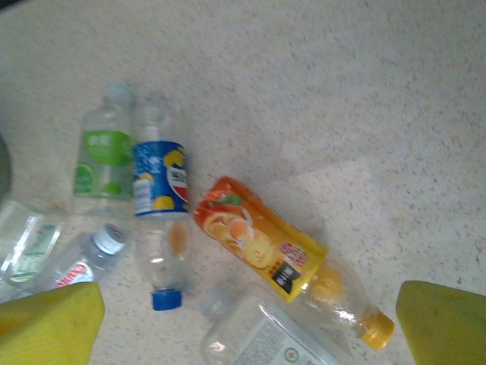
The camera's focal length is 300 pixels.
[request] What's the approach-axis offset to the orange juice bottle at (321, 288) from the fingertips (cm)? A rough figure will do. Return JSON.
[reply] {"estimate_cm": 12}
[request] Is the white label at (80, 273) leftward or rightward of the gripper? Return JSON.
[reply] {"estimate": "left"}
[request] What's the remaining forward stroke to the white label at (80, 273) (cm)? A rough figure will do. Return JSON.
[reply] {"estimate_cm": 17}
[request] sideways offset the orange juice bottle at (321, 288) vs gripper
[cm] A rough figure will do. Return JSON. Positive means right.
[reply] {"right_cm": 6}
